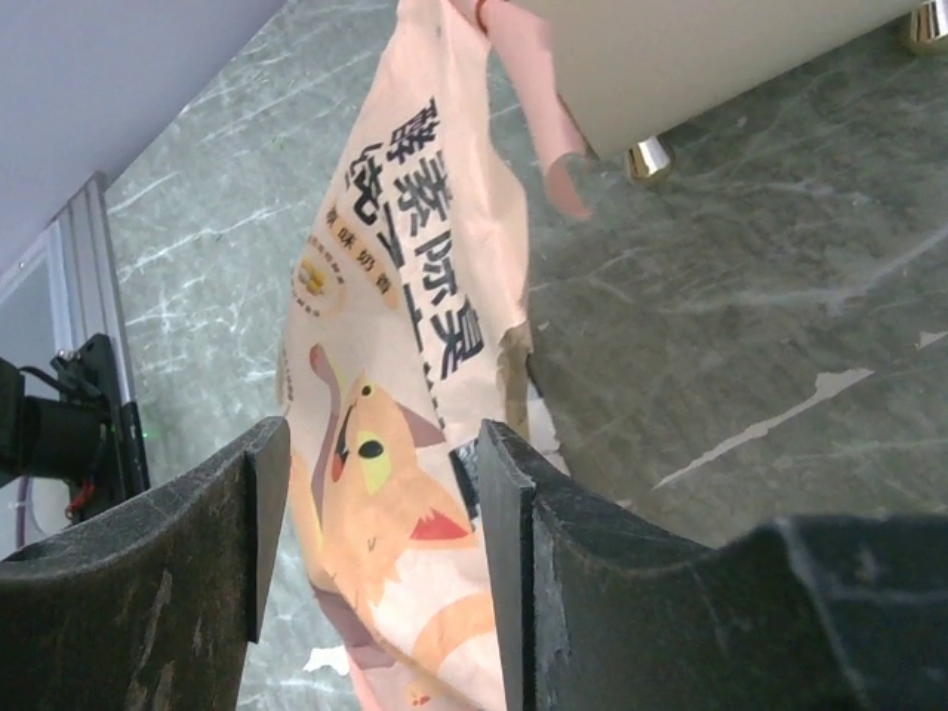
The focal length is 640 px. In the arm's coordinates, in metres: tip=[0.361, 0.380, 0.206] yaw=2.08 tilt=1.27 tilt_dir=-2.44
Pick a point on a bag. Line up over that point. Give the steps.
Bag: pixel (451, 252)
Spot straight below the gripper: (613, 510)
Offset right in the picture ≈ -0.003 m
Offset up in the picture ≈ 0.068 m
Picture right, in the arm's axes = (cos(yaw), sin(yaw)) = (cos(2.08), sin(2.08)) = (-0.487, 0.873)
Picture up, in the arm's axes = (-sin(yaw), cos(yaw)) = (-0.873, -0.487)
Move = offset right × picture right + offset up × picture up = -0.003 × (-0.487, 0.873) + 0.068 × (-0.873, -0.487) = (-0.058, -0.036) m
Target = tip + move = (0.361, 0.380) + (-0.058, -0.036) = (0.303, 0.344) m
Distance to move = √((-0.058)² + (-0.036)²) = 0.068 m
Lined up already (within 0.02 m)? 0.068 ≥ 0.02, so no
